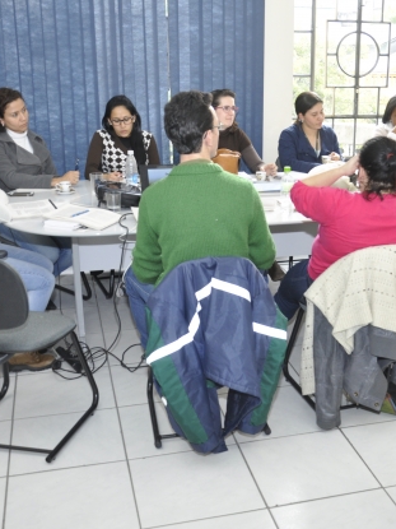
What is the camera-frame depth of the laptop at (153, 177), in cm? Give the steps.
Edges: (138, 170), (171, 170)
Physical size across the view ≈ 15.7 cm
Apparent size = 171 - 138 = 33 px
Focal length ≈ 680 px
Depth = focal length * physical size / apparent size = 680 * 15.7 / 33 = 323.5 cm
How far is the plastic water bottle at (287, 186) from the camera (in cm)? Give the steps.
Edges: (285, 167), (286, 211)
Physical size across the view ≈ 24.6 cm
Apparent size = sqrt((286 - 285)^2 + (211 - 167)^2) = 44 px
Depth = focal length * physical size / apparent size = 680 * 24.6 / 44 = 380.2 cm
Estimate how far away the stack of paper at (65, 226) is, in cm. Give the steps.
Edges: (43, 223), (81, 227)
Physical size across the view ≈ 17.2 cm
Apparent size = sqrt((81 - 43)^2 + (227 - 223)^2) = 38 px
Depth = focal length * physical size / apparent size = 680 * 17.2 / 38 = 307.8 cm
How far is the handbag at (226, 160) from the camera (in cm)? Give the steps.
Edges: (212, 159), (239, 167)
Physical size across the view ≈ 14.0 cm
Apparent size = sqrt((239 - 212)^2 + (167 - 159)^2) = 28 px
Depth = focal length * physical size / apparent size = 680 * 14.0 / 28 = 340.0 cm
